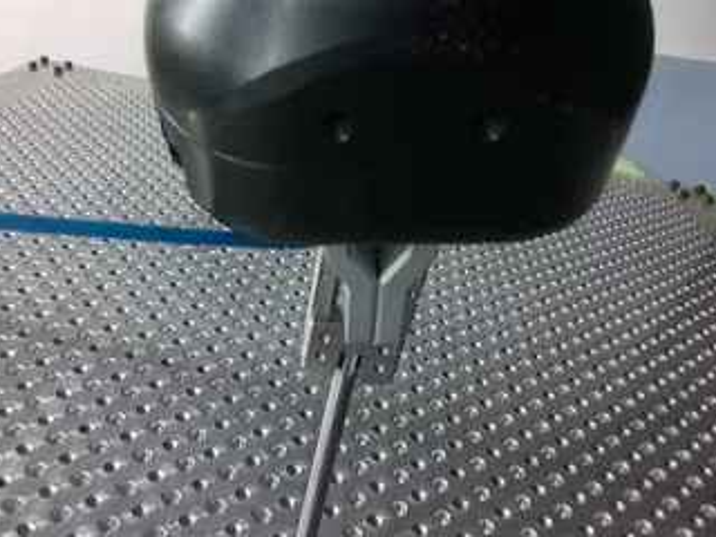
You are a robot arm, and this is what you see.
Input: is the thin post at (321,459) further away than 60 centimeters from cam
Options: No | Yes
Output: No
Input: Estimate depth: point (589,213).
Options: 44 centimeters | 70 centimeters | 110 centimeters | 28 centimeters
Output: 70 centimeters
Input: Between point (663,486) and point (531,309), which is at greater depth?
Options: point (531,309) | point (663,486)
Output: point (531,309)
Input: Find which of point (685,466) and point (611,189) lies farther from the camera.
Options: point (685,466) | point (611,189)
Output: point (611,189)
